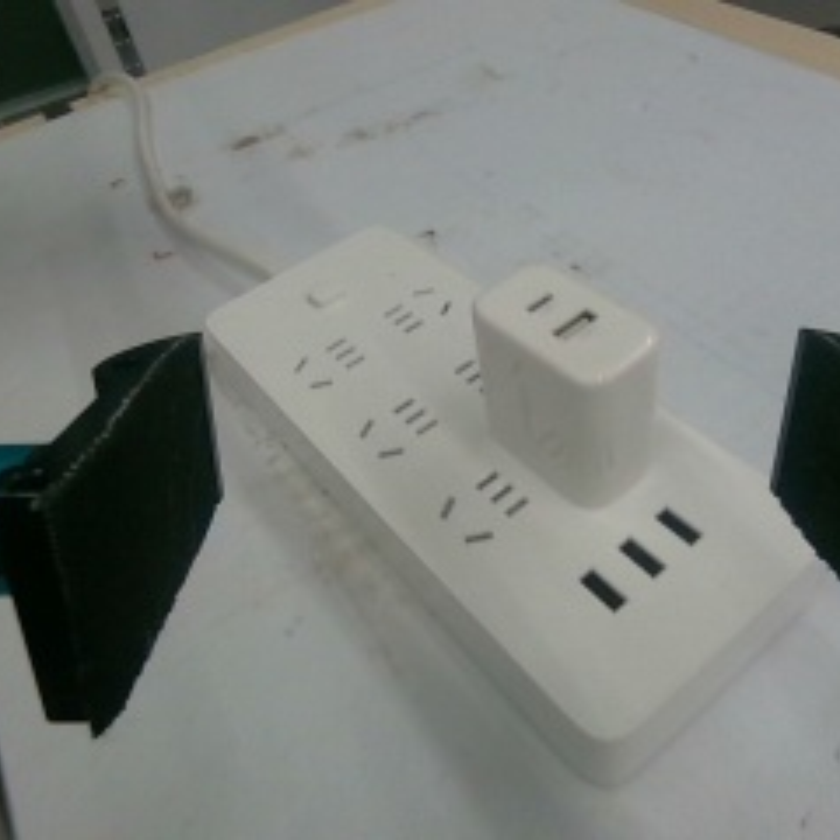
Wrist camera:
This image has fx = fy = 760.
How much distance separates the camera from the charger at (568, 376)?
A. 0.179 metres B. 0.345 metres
A. 0.179 metres
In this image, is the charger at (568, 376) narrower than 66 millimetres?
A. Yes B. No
A. Yes
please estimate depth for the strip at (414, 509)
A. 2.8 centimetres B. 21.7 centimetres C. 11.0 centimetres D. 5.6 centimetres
B. 21.7 centimetres
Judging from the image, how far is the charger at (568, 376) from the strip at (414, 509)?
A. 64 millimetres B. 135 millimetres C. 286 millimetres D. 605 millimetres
A. 64 millimetres
